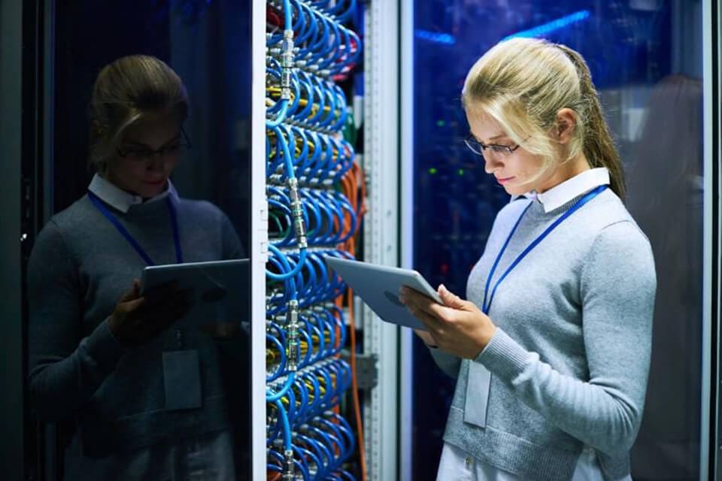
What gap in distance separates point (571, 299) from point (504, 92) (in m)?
0.43

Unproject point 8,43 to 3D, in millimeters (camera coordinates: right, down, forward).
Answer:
(-605, -339, 1135)

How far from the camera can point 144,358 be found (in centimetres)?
128

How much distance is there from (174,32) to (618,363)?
3.49ft

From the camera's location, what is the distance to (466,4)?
232cm

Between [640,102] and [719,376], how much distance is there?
0.83m

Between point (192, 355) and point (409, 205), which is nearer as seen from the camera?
point (192, 355)

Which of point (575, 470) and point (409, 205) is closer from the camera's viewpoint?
point (575, 470)

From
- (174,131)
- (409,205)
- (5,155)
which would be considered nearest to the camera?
(5,155)

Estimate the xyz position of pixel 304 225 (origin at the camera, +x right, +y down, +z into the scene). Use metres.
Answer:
(-0.17, -0.04, 1.96)

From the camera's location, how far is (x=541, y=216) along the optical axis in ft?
4.63

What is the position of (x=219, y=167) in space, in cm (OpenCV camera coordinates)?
(-31, -16, 143)

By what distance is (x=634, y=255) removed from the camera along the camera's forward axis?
1.21 m

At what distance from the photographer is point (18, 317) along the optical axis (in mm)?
1146

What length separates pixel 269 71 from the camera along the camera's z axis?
69.2 inches

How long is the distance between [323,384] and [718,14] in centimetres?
157

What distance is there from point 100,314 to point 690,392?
5.30ft

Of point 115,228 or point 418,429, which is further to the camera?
point 418,429

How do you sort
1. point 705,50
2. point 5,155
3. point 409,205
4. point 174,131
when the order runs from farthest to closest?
point 409,205
point 705,50
point 174,131
point 5,155

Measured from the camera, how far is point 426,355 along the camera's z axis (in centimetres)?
240

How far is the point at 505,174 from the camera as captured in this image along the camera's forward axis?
55.6 inches

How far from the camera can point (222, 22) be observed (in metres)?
1.44

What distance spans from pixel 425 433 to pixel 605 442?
1.27m
